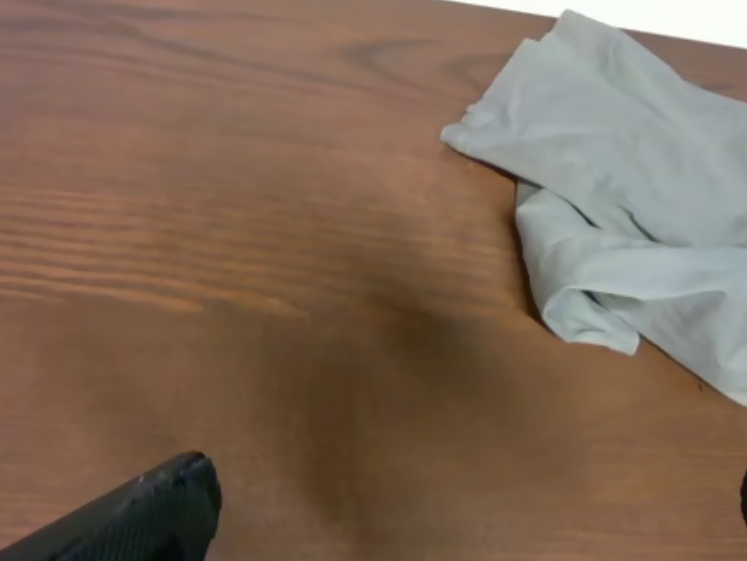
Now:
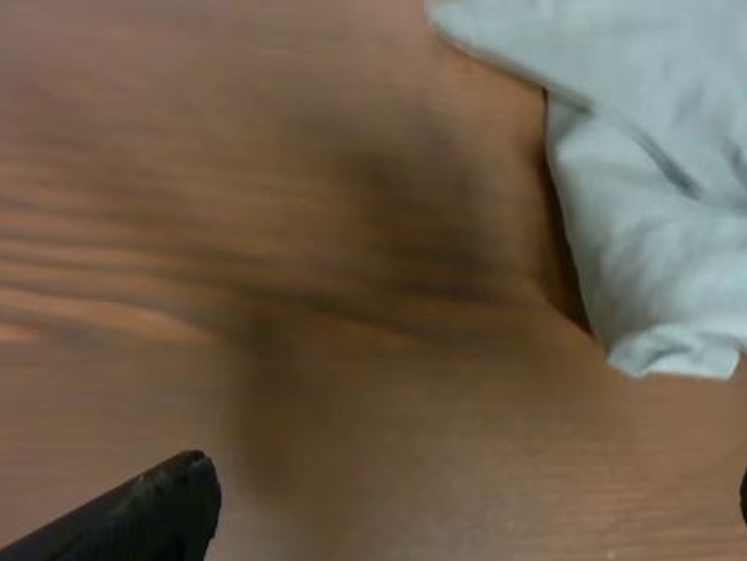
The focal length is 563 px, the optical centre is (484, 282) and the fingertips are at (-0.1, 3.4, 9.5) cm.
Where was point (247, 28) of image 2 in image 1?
[327, 141]
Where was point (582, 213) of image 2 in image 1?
[529, 240]
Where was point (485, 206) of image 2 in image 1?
[477, 247]
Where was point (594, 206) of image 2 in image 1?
[535, 235]
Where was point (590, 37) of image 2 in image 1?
[542, 146]
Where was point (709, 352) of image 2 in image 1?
[618, 334]
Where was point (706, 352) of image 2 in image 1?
[616, 334]
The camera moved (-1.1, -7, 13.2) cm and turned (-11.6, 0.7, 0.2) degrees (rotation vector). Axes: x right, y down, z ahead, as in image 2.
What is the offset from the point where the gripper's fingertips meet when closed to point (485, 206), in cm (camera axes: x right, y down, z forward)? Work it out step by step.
Same point in image 1: (477, 247)
Lens distortion: small
Corrected for the turn = (477, 247) rotated by (11.6, -0.7, -0.2) degrees = (469, 130)
Parallax in y = 130 - 206 = -76 px
Pixels from centre = 130 - 282 = -152 px
Depth = (focal length × move down - pixels from centre × move ahead) / parallax = (563 × (-7) - (-152) × 13.2) / (-76) = (-3941 - (-2006.4)) / (-76) = -1934.6 / (-76) = 25.5 cm
Right of the camera = (x - centre x) × depth / focal length = (485 - 484) × 25.5 / 563 = 0.0 cm
Down from the camera = (y - centre y) × depth / focal length = (206 - 282) × 25.5 / 563 = -3.4 cm
Offset = (right, down, depth) - fingertips = (0.0, -3.4, 25.5) - (-0.1, 3.4, 9.5) = (0.1, -6.8, 16.0) cm
Would the fingertips close on that exact spot? no
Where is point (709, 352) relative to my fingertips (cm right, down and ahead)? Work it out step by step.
Same point in image 1: (618, 334)
Lens distortion: small
Corrected for the turn = (618, 334) rotated by (11.6, -0.7, -0.2) degrees = (611, 219)
Parallax in y = 219 - 352 = -133 px
Pixels from centre = 219 - 282 = -63 px
Depth = (focal length × move down - pixels from centre × move ahead) / parallax = (563 × (-7) - (-63) × 13.2) / (-133) = (-3941 - (-831.6)) / (-133) = -3109.4 / (-133) = 23.4 cm
Right of the camera = (x - centre x) × depth / focal length = (709 - 484) × 23.4 / 563 = 9.4 cm
Down from the camera = (y - centre y) × depth / focal length = (352 - 282) × 23.4 / 563 = 2.9 cm
Offset = (right, down, depth) - fingertips = (9.4, 2.9, 23.4) - (-0.1, 3.4, 9.5) = (9.5, -0.5, 13.9) cm
Would the fingertips close on that exact spot? no
